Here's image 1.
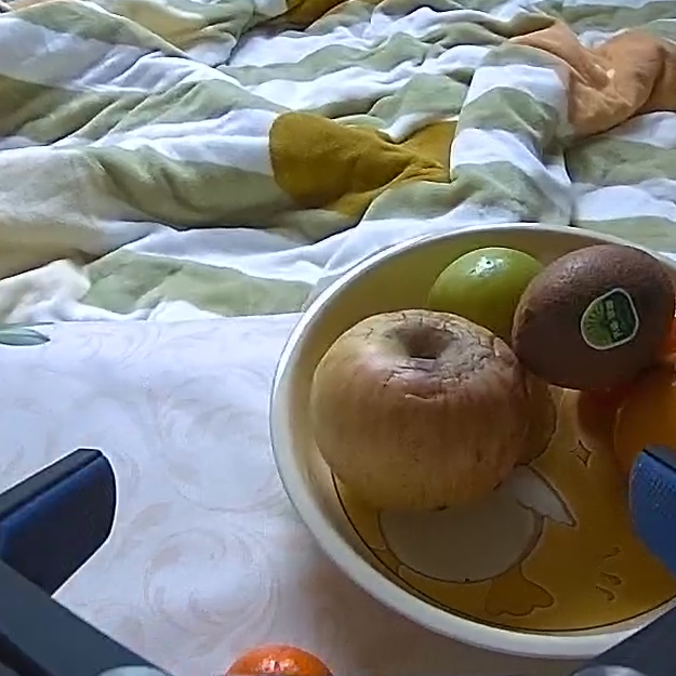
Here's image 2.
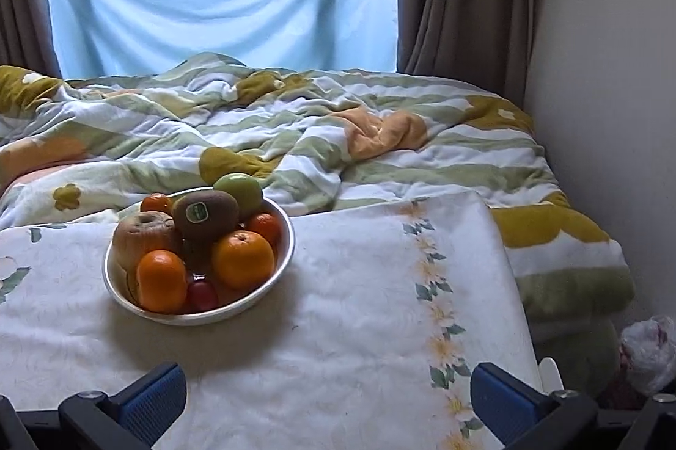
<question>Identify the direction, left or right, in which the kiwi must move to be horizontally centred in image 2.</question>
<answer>right</answer>
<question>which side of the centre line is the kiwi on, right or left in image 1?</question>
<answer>right</answer>
